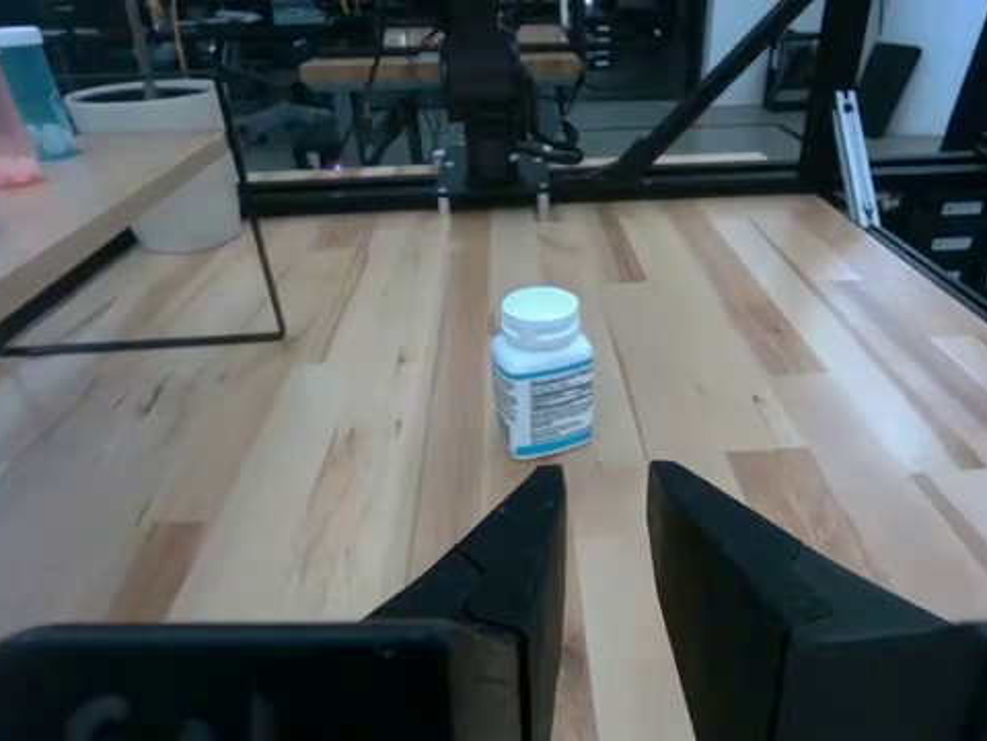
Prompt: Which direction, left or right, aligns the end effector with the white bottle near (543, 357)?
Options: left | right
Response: left

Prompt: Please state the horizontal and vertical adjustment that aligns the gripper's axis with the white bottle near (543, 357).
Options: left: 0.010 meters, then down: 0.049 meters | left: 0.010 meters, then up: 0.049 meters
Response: left: 0.010 meters, then down: 0.049 meters

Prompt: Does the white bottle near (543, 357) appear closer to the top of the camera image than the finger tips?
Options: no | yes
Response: yes

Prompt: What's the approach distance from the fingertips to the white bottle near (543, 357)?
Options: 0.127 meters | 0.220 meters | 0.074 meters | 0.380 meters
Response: 0.220 meters

